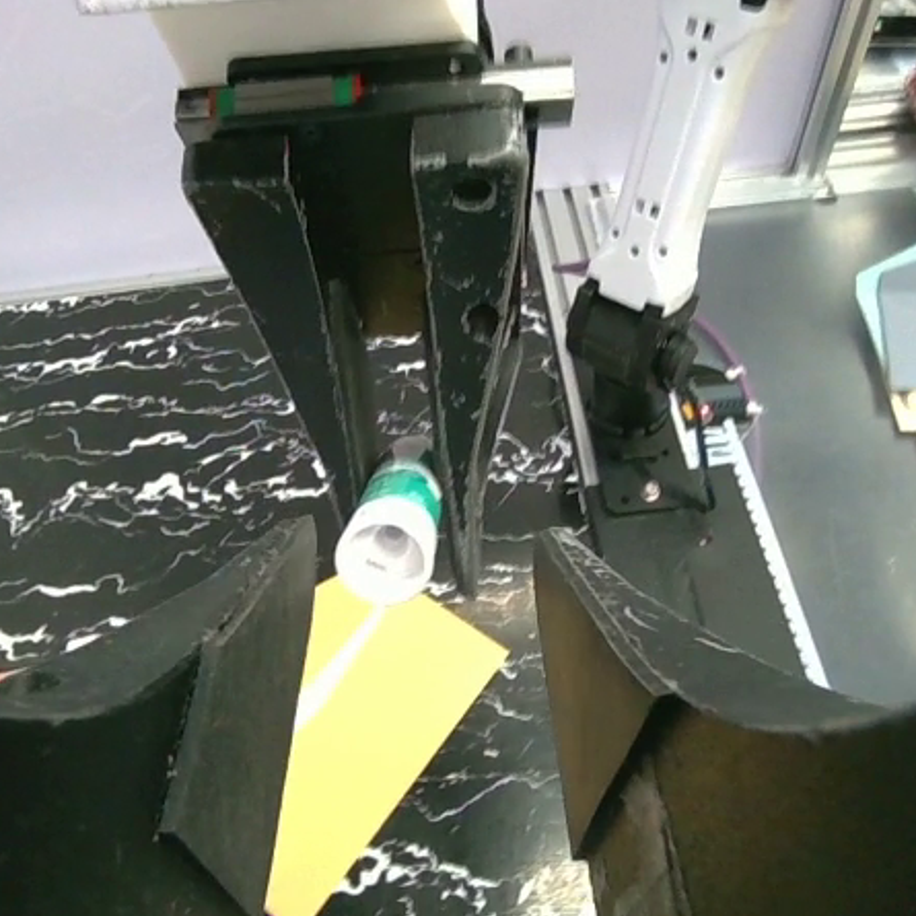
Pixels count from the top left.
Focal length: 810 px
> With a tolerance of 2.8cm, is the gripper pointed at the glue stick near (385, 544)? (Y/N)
Y
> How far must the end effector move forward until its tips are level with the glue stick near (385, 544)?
~9mm
